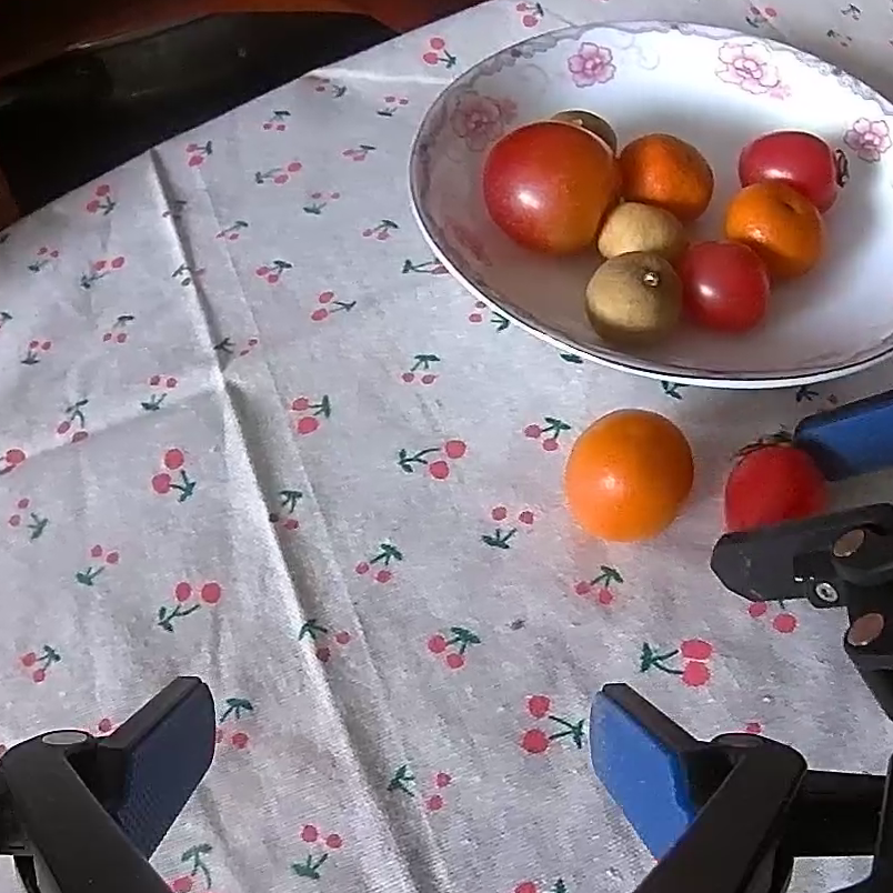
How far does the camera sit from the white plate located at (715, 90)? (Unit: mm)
Approximately 279 mm.
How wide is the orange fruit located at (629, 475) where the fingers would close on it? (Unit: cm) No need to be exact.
3 cm or so.
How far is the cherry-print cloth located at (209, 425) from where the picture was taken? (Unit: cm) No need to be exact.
Somewhere near 25 cm.
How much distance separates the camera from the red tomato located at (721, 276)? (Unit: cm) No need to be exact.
About 22 cm from the camera.
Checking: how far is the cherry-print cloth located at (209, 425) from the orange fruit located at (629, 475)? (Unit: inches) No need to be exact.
Roughly 5 in.
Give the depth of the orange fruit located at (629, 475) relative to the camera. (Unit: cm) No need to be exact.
It's roughly 19 cm from the lens.
